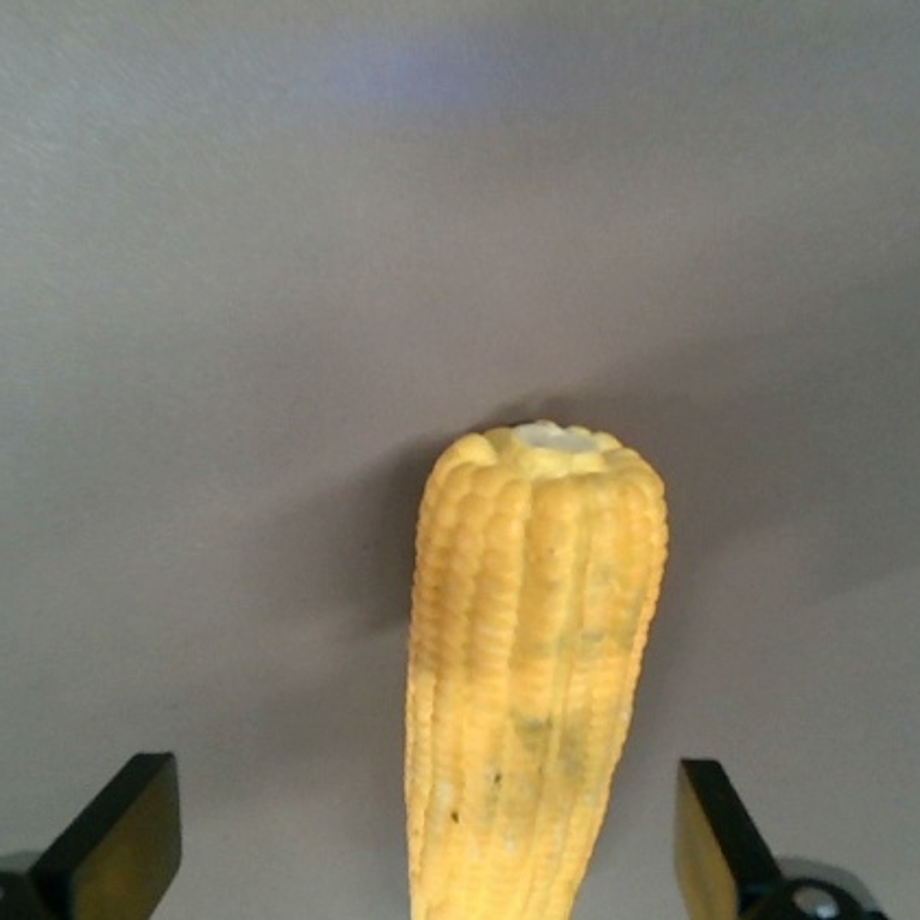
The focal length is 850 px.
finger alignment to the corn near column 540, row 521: right by 2 cm; up by 5 cm
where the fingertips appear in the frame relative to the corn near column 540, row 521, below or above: below
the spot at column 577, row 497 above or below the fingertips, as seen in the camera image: above
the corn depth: 16 cm
